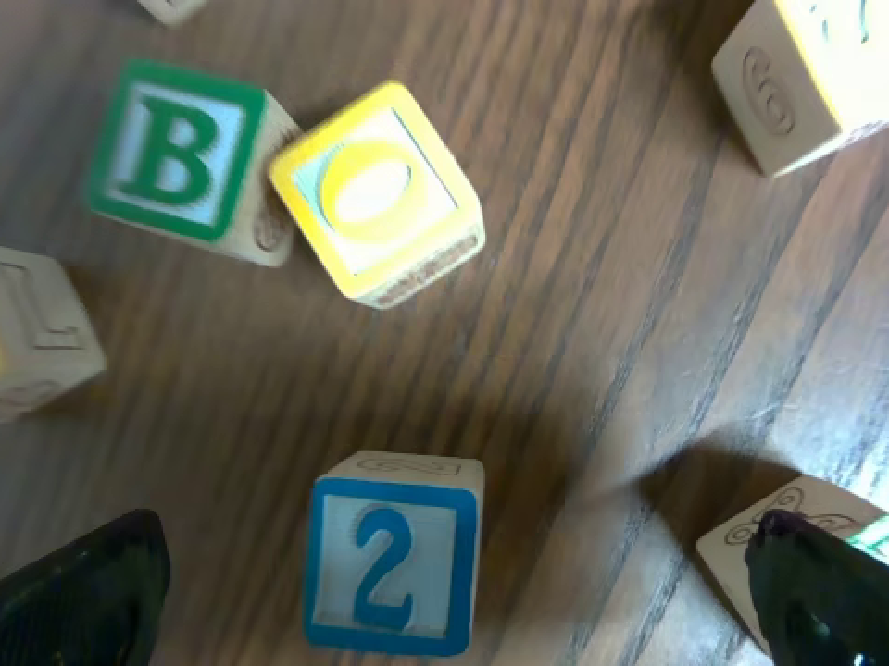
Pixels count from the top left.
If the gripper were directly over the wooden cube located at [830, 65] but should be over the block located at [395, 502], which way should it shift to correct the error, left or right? left
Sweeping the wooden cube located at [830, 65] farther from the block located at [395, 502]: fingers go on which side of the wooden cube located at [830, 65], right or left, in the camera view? left
